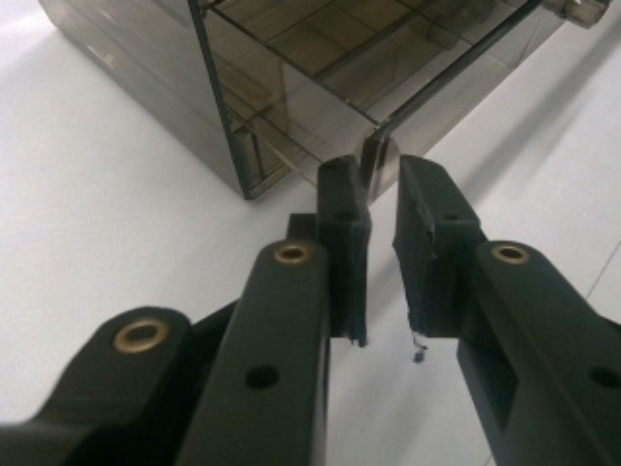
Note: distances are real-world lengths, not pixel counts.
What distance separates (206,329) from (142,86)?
11.1 centimetres

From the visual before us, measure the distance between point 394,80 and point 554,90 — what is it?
0.238 ft

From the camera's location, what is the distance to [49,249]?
0.486 feet

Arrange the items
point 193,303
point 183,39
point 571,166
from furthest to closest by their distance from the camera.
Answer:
point 571,166 → point 193,303 → point 183,39

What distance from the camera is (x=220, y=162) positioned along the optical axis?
142 mm

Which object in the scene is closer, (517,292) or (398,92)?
(517,292)

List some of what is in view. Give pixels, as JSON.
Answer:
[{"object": "drawer", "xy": [379, 158]}]

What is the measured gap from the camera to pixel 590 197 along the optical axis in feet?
0.50

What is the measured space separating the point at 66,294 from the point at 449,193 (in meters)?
0.12

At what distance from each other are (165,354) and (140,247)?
9.5 centimetres

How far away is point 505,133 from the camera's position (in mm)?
168

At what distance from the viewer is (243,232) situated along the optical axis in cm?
14.9

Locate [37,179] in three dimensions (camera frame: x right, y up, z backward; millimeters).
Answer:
(-98, 19, -162)

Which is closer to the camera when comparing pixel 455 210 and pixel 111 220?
pixel 455 210

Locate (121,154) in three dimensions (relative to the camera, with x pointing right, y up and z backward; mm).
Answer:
(-71, 30, -166)

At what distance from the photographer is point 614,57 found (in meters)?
0.19

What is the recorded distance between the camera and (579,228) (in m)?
0.15

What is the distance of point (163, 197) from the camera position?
0.513 feet
